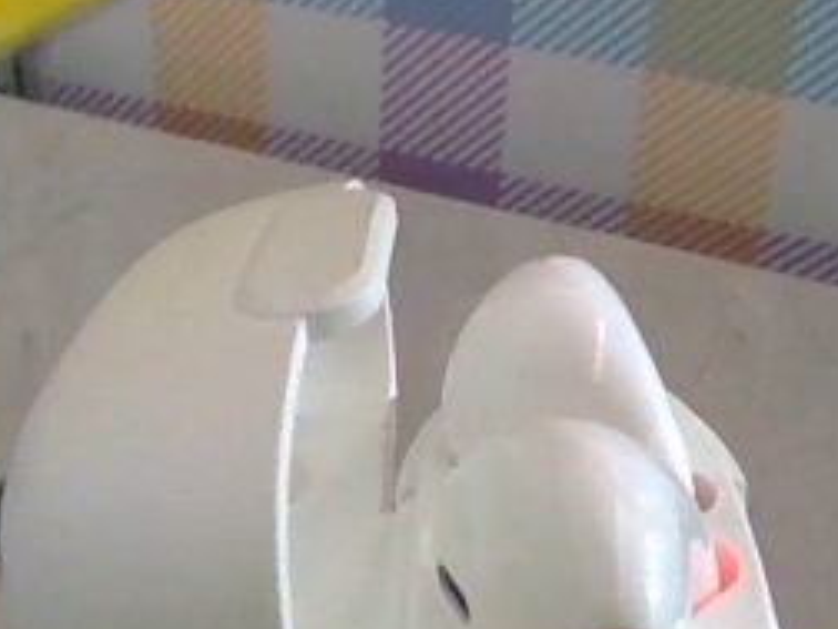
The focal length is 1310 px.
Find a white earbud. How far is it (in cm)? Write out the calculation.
Position in the image: (566, 537)
Edges: (432, 572), (689, 607)
Span in the image = sqrt((689 - 432)^2 + (607 - 572)^2) = 259 px
Actual span: about 1.3 cm
Depth = focal length * actual span / span in the image = 1310 * 1.3 / 259 = 6.6 cm
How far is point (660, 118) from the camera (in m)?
0.816
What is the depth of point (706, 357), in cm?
65.1
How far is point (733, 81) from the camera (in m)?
0.792
